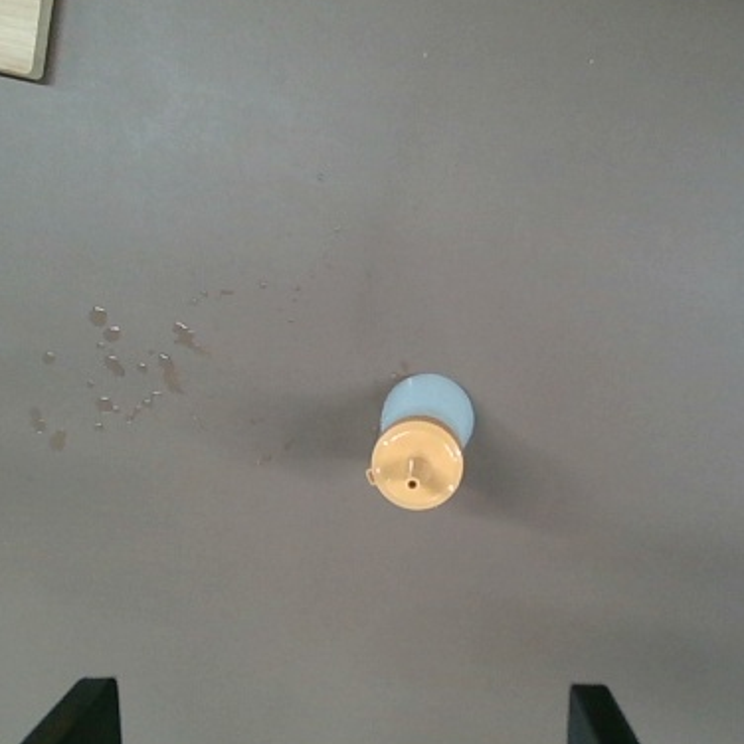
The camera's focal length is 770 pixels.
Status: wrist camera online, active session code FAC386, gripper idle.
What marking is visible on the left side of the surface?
Scattered droplets of liquid

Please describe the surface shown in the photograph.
The surface is a plain, smooth, grey tabletop or similar flat surface.

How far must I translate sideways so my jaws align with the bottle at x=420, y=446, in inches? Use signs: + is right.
1.0

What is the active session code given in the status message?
FAC386

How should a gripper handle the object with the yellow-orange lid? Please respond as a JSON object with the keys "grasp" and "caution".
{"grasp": "Close the fingers gently around the sides of the blue body", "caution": "Keep it upright and avoid pulling on the lid, as it may contain liquid"}

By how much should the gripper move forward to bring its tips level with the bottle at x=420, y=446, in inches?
10.9

